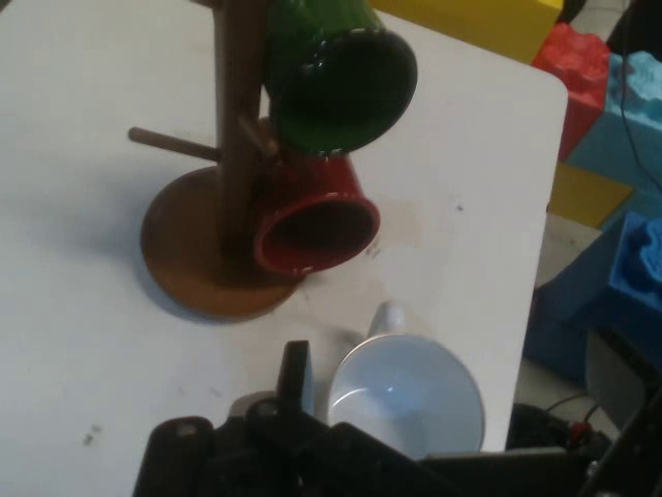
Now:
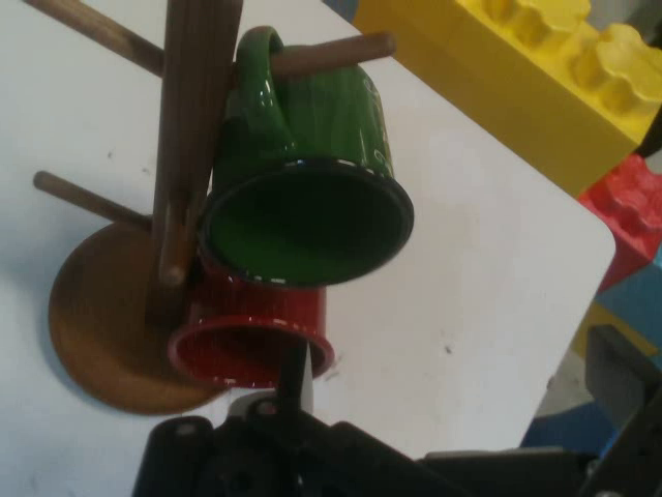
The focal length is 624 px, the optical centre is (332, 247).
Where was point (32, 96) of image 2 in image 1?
[58, 109]
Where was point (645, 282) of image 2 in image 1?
[603, 130]
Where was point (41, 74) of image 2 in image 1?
[57, 89]
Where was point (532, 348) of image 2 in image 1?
[524, 188]
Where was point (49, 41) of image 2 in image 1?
[52, 62]
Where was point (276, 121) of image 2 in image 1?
[304, 19]
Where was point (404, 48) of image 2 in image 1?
out of view
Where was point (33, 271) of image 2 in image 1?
[117, 241]
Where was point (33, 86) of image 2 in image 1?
[55, 101]
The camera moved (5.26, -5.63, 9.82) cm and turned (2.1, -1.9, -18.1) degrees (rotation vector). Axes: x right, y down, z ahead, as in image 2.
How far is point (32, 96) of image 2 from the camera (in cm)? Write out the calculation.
Match in image 1: (58, 109)
Lens distortion: small
With the camera's turn undone = (58, 109) rotated by (-2.1, 1.9, 18.1) degrees = (136, 61)
Parallax in x = 136 - 32 = 104 px
Pixels from centre = 136 - 332 = -196 px
Depth = (focal length * move right - pixels from centre * move ahead) / parallax = (624 * 5.26 - (-196) * 9.82) / 104 = (3282.24 - (-1924.72)) / 104 = 5206.96 / 104 = 50.1 cm
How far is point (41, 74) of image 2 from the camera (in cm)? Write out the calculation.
Match in image 1: (57, 89)
Lens distortion: small
With the camera's turn undone = (57, 89) rotated by (-2.1, 1.9, 18.1) degrees = (141, 42)
Parallax in x = 141 - 41 = 100 px
Pixels from centre = 141 - 332 = -191 px
Depth = (focal length * move right - pixels from centre * move ahead) / parallax = (624 * 5.26 - (-191) * 9.82) / 100 = (3282.24 - (-1875.62)) / 100 = 5157.86 / 100 = 51.6 cm
